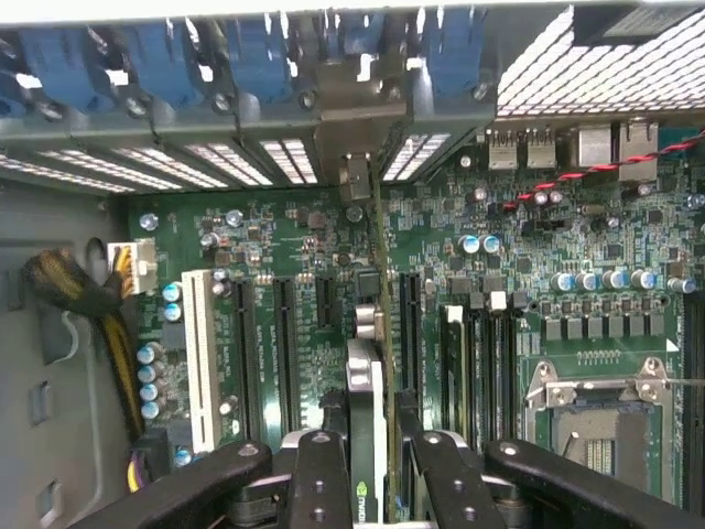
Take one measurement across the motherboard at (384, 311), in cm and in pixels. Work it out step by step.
Real size ≈ 27.7 cm
Endpoints: (139, 297), (683, 329)
Size in pixels = √((683 - 139)² + (329 - 297)²) = 545 px
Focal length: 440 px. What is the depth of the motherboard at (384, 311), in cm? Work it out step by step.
Distance from the camera = focal length × real size / size in pixels = 440 × 27.7 / 545 = 22.4 cm
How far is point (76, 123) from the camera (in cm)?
10.3
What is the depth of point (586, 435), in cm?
22.0
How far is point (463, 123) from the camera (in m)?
0.110
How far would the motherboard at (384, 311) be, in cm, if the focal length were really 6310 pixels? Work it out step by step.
Distance from the camera = focal length × real size / size in pixels = 6310 × 27.7 / 545 = 320.7 cm
